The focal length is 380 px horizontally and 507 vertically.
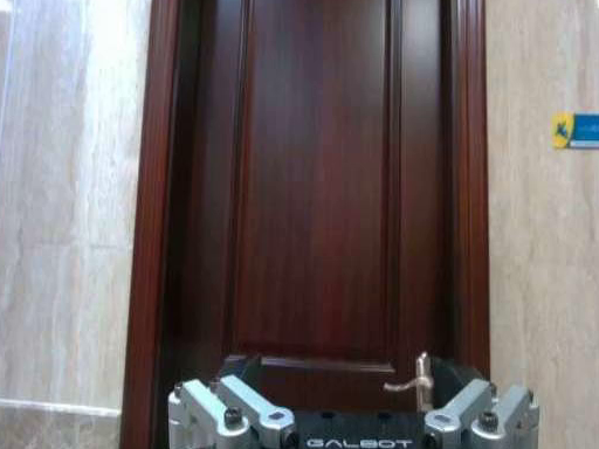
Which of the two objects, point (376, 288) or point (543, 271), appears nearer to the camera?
point (543, 271)

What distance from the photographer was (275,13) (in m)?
1.042

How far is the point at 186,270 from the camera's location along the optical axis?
0.994 metres

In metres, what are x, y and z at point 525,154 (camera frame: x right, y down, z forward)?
(0.502, -0.116, 0.813)

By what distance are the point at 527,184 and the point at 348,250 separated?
42.1 cm

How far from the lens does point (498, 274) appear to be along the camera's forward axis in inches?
31.18

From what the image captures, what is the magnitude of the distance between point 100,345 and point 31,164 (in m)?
0.381

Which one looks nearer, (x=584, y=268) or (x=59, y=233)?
(x=584, y=268)

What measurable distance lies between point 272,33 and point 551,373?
2.977 feet

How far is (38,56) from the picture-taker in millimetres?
1015

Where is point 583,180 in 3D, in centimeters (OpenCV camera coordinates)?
(61.9, -7.2, 78.8)

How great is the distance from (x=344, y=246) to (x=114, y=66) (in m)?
0.663

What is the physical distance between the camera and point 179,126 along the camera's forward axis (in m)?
0.964

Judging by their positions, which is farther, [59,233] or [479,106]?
[59,233]

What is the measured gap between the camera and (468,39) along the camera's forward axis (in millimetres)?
852

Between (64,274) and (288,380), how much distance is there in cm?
56.8

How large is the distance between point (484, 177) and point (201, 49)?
2.504 feet

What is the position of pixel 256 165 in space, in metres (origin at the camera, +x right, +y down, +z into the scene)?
(-0.110, -0.115, 1.005)

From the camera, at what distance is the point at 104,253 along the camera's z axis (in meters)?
0.943

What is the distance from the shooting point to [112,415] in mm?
894

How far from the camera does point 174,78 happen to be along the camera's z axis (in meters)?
0.952
